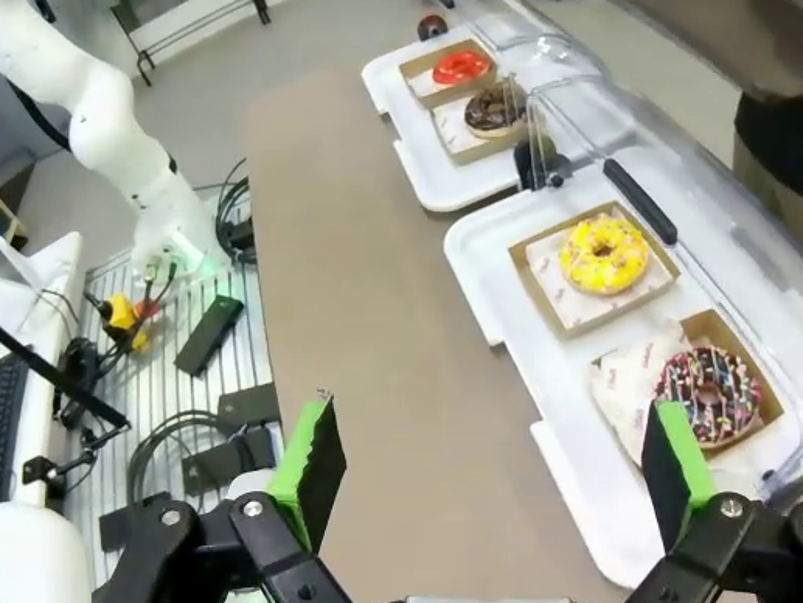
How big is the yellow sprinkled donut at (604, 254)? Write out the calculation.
Real size ≈ 9.4 cm
Edge pixels: (573, 285), (633, 225)
Size in the image = √((633 − 573)² + (285 − 225)²) = 85 px
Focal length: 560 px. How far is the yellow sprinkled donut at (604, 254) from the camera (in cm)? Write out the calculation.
Distance from the camera = focal length × real size / size in the image = 560 × 9.4 / 85 = 61.9 cm
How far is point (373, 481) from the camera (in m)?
0.517
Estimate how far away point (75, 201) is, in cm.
281.8
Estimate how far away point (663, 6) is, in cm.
62.3
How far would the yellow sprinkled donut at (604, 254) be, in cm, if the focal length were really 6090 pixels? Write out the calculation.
Distance from the camera = focal length × real size / size in the image = 6090 × 9.4 / 85 = 673.5 cm
